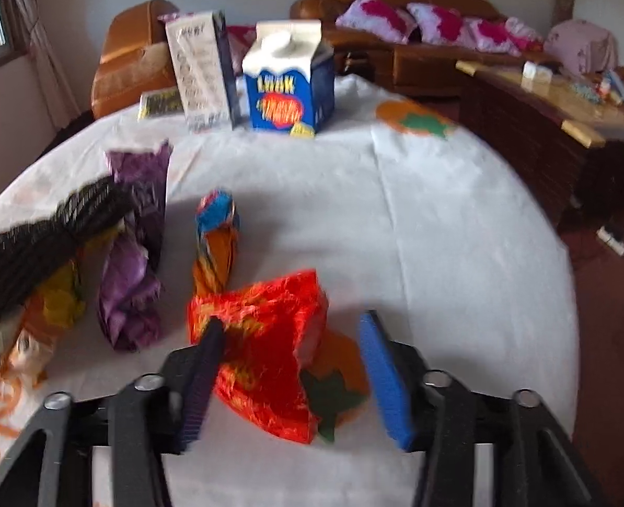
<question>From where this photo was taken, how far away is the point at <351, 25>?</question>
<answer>1.736 m</answer>
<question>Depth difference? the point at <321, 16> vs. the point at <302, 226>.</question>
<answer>1.643 m</answer>
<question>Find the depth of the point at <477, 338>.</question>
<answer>0.141 m</answer>
